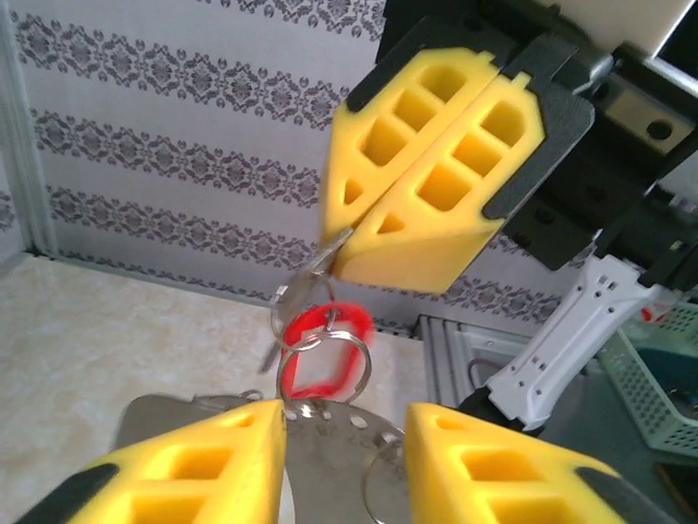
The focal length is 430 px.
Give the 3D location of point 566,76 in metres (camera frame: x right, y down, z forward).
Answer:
(0.057, -0.048, 0.108)

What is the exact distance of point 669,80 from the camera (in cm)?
11.5

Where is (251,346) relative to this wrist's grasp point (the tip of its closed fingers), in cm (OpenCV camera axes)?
(-14.3, 9.3, 58.1)

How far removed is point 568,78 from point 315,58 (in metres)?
0.553

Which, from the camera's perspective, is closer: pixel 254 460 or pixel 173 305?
pixel 254 460

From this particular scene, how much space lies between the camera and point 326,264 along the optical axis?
0.106m

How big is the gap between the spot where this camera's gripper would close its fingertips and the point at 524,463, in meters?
0.038

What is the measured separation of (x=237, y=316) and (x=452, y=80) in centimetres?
65.8

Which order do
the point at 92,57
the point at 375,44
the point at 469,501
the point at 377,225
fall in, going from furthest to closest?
the point at 92,57 → the point at 375,44 → the point at 377,225 → the point at 469,501

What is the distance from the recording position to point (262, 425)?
7.8 centimetres

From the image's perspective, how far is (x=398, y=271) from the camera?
4.37 inches

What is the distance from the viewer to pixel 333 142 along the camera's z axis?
108mm

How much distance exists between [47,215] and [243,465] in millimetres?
890

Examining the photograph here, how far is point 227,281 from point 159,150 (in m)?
0.265

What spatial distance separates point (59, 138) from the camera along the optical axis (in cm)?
69.7

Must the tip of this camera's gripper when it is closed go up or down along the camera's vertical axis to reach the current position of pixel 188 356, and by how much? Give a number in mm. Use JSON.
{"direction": "down", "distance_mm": 100}

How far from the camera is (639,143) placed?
12.6 centimetres

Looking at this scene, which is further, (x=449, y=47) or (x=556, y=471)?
(x=449, y=47)

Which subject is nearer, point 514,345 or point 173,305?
point 173,305

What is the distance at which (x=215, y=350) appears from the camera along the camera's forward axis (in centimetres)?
65.2

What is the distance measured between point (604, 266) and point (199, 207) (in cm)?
61.2

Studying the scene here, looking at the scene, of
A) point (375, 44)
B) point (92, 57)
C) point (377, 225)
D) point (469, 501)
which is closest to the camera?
point (469, 501)

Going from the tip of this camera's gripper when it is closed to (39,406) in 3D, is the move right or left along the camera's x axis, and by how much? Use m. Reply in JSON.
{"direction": "left", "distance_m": 0.373}

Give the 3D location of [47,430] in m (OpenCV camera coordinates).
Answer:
(-0.348, 0.195, 0.501)

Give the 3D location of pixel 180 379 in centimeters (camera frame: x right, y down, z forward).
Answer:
(-22.6, 15.9, 59.8)

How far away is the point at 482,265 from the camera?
0.751 meters

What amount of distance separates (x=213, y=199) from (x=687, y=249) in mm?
643
